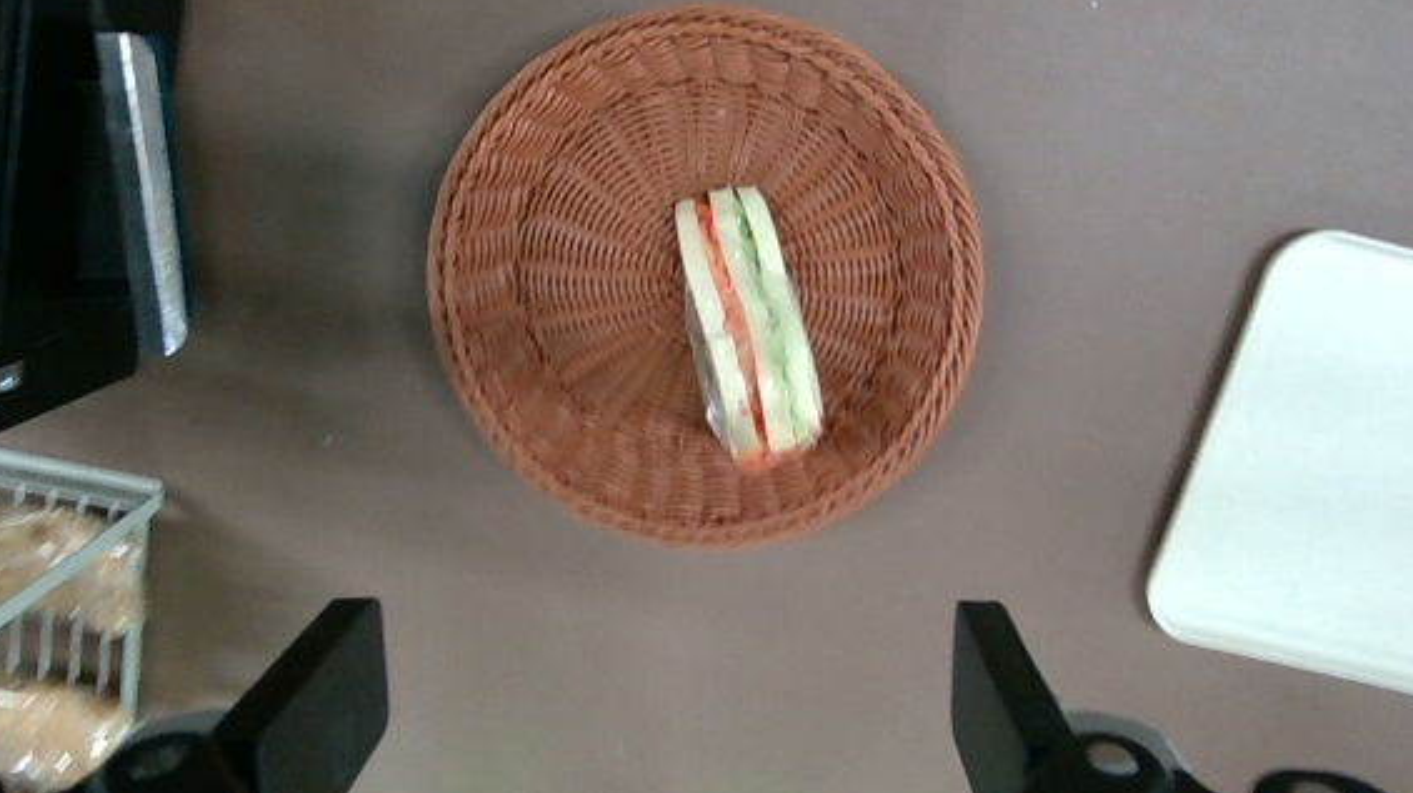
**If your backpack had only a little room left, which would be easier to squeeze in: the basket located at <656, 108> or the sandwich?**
The sandwich.

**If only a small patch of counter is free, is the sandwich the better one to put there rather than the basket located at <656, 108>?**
Yes.

